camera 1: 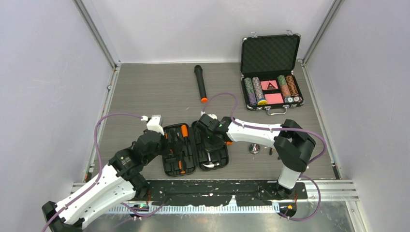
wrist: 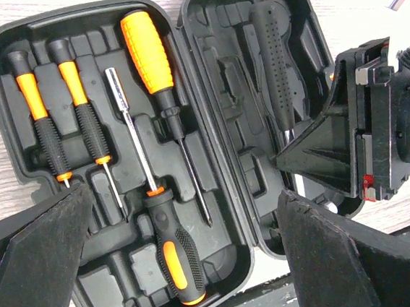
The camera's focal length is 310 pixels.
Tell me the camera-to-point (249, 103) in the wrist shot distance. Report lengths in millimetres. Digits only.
305
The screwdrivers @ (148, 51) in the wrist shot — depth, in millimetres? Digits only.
239
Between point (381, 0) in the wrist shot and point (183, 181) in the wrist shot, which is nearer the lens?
point (183, 181) in the wrist shot
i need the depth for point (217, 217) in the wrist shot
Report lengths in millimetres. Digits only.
277
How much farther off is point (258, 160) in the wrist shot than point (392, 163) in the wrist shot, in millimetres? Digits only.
95
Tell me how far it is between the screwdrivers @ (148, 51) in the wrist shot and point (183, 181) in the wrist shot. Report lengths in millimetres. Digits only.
107
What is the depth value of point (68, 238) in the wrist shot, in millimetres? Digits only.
116
